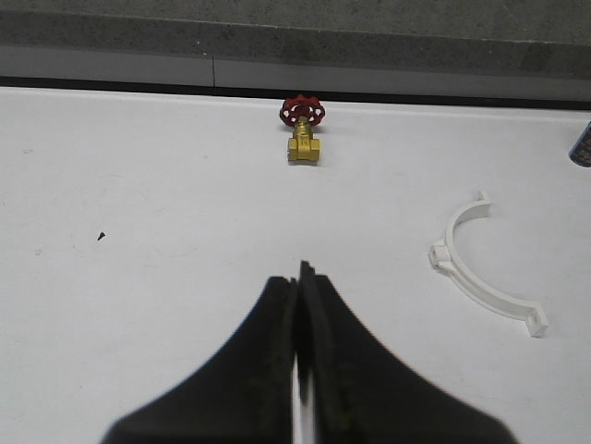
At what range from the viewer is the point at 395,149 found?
20.71 inches

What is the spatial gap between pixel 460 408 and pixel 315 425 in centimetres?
2.3

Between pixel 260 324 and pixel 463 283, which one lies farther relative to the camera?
pixel 463 283

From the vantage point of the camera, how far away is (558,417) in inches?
12.88

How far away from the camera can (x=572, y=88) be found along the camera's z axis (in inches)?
22.95

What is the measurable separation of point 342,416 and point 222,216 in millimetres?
382

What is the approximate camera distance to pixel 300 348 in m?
0.12

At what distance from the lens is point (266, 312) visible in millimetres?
102

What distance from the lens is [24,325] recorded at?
0.35 meters

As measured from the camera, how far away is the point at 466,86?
1.900ft

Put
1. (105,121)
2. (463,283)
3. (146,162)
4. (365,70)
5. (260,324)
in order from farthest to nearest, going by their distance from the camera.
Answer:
(365,70) → (105,121) → (146,162) → (463,283) → (260,324)

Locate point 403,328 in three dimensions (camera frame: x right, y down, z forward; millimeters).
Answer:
(87, 103, 368)

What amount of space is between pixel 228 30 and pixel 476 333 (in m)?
0.40

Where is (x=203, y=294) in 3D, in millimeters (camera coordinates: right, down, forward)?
(-77, 77, 377)

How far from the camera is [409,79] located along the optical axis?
56.7cm

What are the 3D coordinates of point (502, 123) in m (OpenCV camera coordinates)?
(0.260, -0.098, 0.574)

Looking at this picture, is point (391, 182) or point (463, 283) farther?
point (391, 182)

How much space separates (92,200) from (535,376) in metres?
0.41

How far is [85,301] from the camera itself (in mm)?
365

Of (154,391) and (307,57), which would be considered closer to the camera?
(154,391)

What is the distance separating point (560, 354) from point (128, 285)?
1.158 feet

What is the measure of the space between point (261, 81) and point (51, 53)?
0.802 feet

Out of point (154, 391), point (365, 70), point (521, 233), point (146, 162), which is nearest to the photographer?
point (154, 391)
